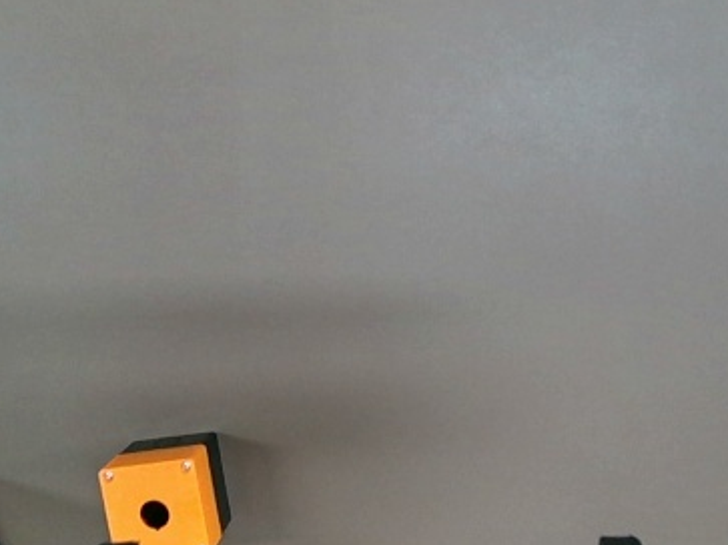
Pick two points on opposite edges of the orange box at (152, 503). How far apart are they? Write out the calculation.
True size ≈ 8.8 cm
Edge pixels: (104, 512), (225, 492)
Size in pixels = √((225 − 104)² + (512 − 492)²) = 123 px
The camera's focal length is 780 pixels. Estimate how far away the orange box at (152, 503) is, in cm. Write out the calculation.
Distance from the camera = focal length × true size / size in pixels = 780 × 8.8 / 123 = 55.8 cm
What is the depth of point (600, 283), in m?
0.61
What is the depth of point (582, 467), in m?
0.63
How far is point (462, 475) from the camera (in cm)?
62.9
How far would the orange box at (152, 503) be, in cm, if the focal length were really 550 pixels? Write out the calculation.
Distance from the camera = focal length × true size / size in pixels = 550 × 8.8 / 123 = 39.3 cm
